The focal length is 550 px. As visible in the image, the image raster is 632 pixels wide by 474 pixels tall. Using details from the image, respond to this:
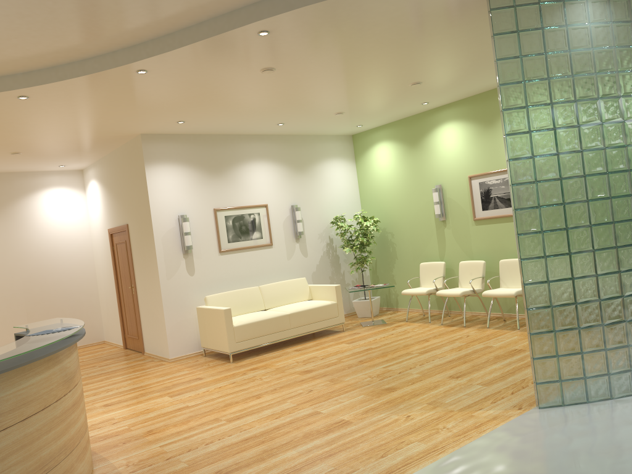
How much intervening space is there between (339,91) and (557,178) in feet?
11.0

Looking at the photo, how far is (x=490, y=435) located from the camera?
3.98 metres

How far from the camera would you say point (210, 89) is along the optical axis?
20.0ft

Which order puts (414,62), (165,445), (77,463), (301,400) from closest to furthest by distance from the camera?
(77,463)
(165,445)
(301,400)
(414,62)

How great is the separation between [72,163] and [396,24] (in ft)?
22.8

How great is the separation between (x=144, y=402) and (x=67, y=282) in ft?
16.6

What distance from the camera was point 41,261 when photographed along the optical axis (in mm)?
9940

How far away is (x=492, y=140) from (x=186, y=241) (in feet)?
15.6

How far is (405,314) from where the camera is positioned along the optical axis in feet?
31.1

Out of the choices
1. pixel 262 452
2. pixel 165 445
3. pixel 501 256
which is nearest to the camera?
pixel 262 452

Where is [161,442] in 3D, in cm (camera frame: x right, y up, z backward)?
(-133, -176, -471)

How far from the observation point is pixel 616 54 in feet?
14.4

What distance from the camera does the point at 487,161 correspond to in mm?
8146

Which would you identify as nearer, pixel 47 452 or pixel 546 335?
pixel 47 452

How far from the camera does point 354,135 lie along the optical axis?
10368 mm

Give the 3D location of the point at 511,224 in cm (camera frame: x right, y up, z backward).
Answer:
(283, 18, -794)

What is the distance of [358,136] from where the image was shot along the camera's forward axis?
1029cm

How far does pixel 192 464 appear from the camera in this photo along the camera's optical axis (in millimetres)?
4139

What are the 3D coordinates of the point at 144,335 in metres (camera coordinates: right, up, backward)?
(-2.73, -1.57, -8.72)

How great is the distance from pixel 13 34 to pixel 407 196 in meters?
6.54

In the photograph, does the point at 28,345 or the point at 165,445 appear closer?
the point at 28,345

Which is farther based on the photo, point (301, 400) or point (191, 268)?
point (191, 268)

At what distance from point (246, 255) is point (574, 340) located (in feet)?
18.2
